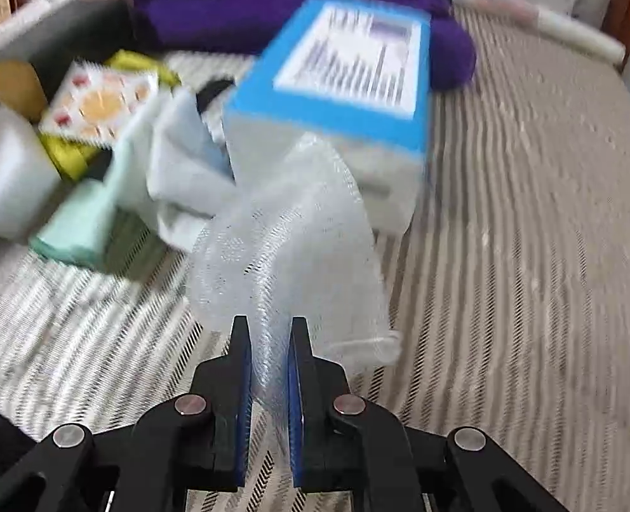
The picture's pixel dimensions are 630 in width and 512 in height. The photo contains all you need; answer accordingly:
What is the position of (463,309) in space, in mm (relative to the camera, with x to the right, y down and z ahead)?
(71, 26, 175)

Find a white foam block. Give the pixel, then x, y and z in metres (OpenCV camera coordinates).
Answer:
(14, 171), at (-0.154, -0.041, 0.154)

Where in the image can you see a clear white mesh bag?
(294,241)

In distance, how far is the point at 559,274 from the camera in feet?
0.617

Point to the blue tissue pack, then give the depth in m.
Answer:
(343, 75), 0.168 m

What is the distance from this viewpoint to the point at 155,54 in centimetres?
28.7

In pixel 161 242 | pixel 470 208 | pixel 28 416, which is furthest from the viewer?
pixel 470 208

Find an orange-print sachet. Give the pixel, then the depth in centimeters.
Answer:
[100,101], 19.9 centimeters

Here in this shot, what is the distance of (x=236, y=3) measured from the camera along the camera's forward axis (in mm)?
343

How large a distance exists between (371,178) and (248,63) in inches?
7.27

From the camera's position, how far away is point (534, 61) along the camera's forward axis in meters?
0.330

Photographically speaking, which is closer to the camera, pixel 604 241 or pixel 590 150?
pixel 604 241

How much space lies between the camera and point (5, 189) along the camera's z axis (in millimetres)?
153

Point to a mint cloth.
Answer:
[84,215]

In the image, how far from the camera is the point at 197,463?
64mm

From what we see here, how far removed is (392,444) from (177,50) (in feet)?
1.099

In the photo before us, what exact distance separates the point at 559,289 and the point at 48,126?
308mm

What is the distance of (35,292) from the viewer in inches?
6.40

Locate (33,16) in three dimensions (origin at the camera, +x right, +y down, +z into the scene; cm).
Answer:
(-40.4, -34.9, 37.8)

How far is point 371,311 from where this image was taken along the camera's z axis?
0.139m

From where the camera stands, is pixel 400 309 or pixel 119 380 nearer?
pixel 119 380

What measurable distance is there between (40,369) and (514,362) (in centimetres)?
21.9
